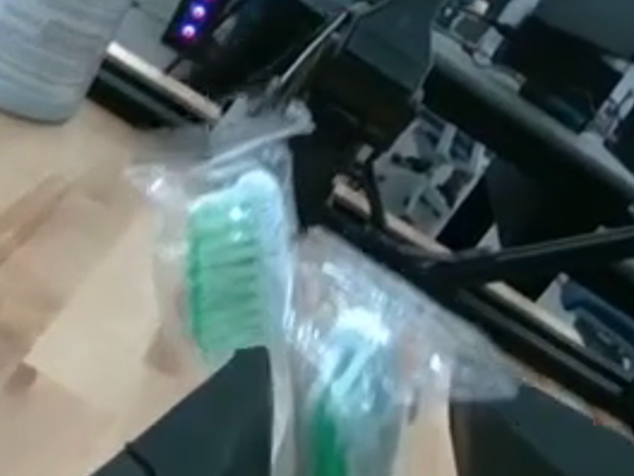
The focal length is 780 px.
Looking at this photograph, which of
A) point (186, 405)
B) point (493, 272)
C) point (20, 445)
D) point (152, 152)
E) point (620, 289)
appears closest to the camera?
point (186, 405)

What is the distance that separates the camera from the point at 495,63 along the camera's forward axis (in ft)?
4.246

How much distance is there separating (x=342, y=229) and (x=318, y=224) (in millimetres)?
20

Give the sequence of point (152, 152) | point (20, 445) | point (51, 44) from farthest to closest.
point (152, 152), point (51, 44), point (20, 445)

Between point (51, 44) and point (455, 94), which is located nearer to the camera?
point (51, 44)

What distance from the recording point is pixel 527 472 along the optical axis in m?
0.080

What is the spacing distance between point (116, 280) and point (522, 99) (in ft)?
2.918

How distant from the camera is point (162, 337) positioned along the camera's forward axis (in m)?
0.393

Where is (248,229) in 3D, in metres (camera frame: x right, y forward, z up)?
(-0.010, 0.118, 0.001)

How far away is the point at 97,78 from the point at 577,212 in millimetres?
672

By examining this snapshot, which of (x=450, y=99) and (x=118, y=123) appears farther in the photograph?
(x=450, y=99)

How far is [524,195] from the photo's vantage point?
3.607 feet

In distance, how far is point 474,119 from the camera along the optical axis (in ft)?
3.277

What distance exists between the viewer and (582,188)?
101.2 cm

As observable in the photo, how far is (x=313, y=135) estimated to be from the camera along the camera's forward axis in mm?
622

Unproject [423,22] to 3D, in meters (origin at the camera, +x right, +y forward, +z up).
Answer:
(0.081, 0.599, 0.164)

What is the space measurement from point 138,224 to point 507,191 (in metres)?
0.796

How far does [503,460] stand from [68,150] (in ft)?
1.539

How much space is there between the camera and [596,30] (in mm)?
1086

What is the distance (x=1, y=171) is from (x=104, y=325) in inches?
5.06

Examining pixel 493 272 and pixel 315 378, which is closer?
pixel 315 378

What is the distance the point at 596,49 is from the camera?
109.9 cm

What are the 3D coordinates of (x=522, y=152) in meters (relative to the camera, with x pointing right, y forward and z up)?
(0.262, 1.007, 0.109)
